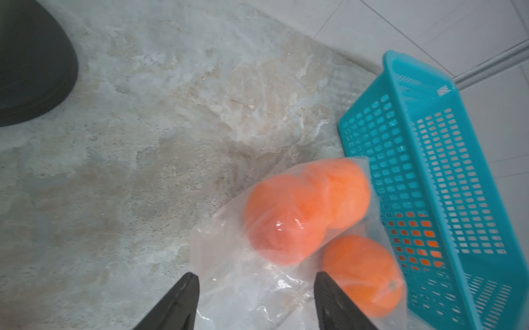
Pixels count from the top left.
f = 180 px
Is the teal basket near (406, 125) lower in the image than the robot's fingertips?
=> No
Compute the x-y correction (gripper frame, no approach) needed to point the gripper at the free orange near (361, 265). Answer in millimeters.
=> Right 101 millimeters and down 73 millimeters
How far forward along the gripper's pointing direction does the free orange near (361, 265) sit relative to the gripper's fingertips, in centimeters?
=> About 6 centimeters
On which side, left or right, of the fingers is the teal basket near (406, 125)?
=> Right
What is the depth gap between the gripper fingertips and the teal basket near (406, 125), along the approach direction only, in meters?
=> About 0.15 meters
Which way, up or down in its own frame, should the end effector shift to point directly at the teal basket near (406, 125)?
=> Up
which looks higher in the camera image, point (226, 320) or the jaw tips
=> The jaw tips
